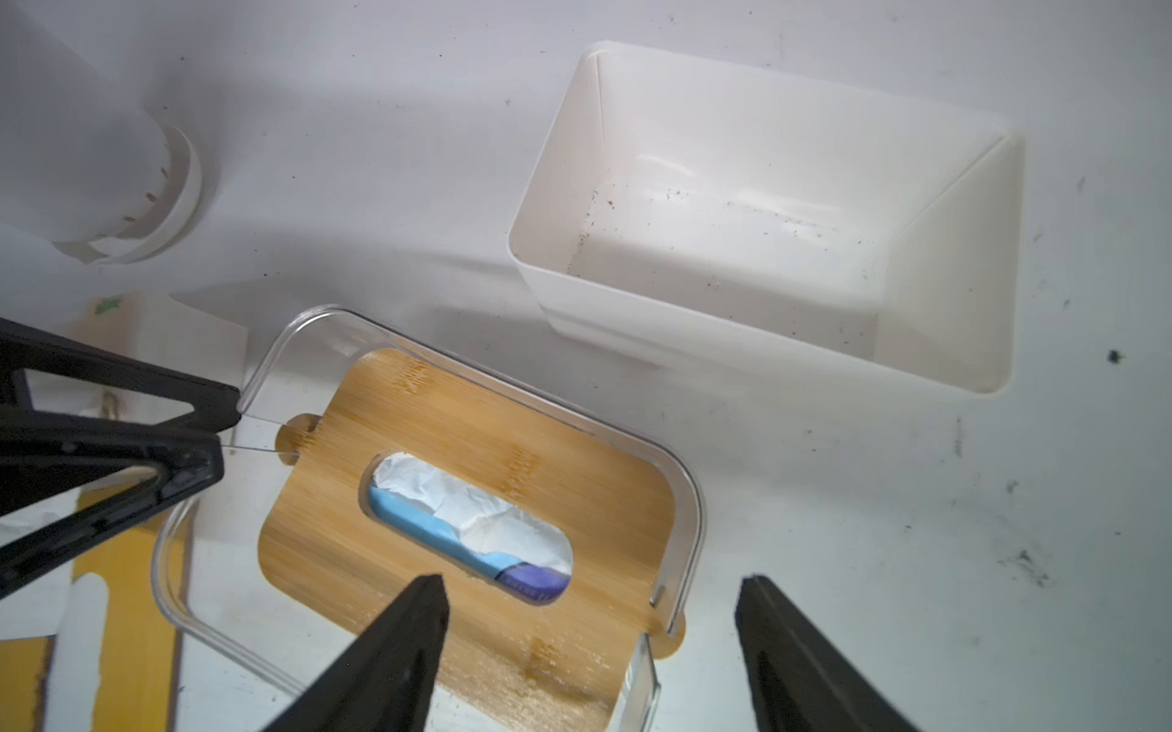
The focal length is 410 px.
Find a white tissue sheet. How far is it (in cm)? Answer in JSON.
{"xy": [494, 527], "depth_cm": 18.4}
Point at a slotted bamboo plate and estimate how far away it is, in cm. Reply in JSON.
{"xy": [531, 662], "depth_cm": 16.4}
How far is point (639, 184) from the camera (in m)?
0.303
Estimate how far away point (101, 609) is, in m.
0.247
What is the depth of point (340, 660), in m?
0.069
